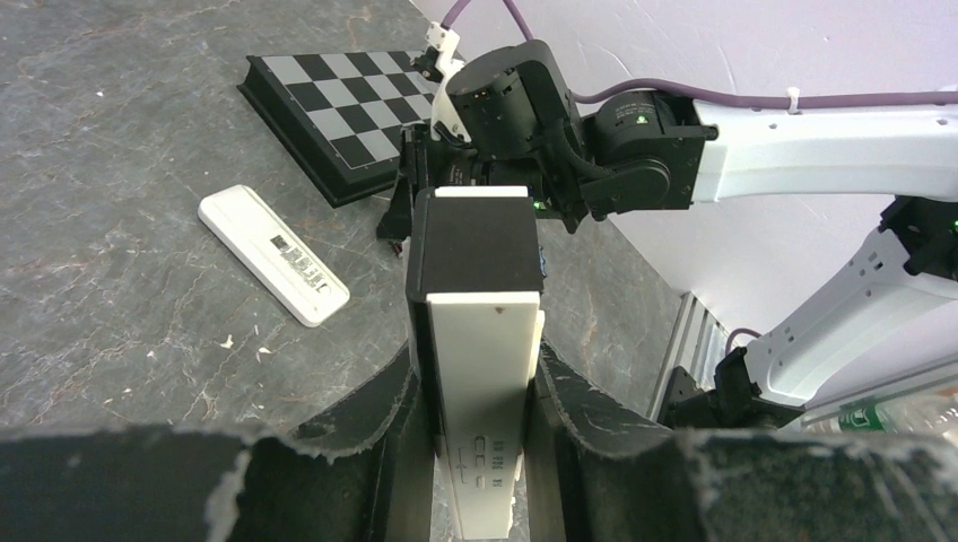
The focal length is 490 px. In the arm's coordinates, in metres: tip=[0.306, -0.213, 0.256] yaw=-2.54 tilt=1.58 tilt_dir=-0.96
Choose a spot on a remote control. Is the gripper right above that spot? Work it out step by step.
Remote control: pixel (275, 256)
Spot straight below the gripper: (270, 513)
Error right in the picture ≈ -0.050 m
Error up in the picture ≈ 0.173 m
Picture right, in the arm's axes = (cos(yaw), sin(yaw)) = (cos(-2.54), sin(-2.54)) = (-0.824, -0.566)
Picture up, in the arm's axes = (-sin(yaw), cos(yaw)) = (0.566, -0.824)
Move = error right × picture right + error up × picture up = -0.050 × (-0.824, -0.566) + 0.173 × (0.566, -0.824) = (0.139, -0.114) m
Target = tip + move = (0.306, -0.213) + (0.139, -0.114) = (0.445, -0.327) m
Distance to move = √(0.139² + (-0.114)²) = 0.180 m
Lined up (within 0.02 m)? 0.180 ≥ 0.02, so no
